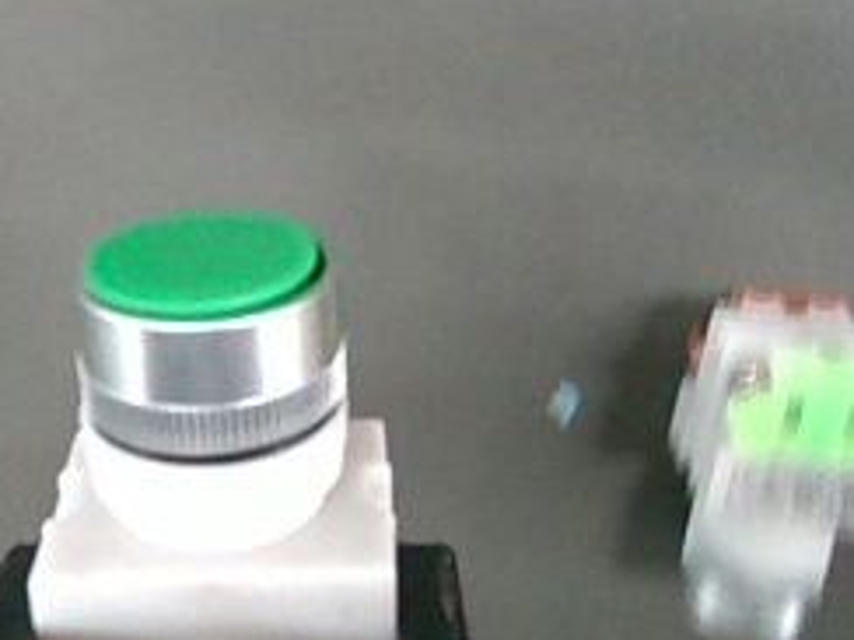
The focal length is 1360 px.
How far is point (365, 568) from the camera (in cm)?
13.7
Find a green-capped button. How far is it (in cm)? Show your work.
Position in the image: (180, 267)
Opposite edges: (85, 265), (320, 265)
Size in the image = 320 - 85 = 235 px
Real size ≈ 2.4 cm
Distance = focal length · real size / size in the image = 1360 · 2.4 / 235 = 13.9 cm
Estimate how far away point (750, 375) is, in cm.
24.8
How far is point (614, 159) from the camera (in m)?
0.261
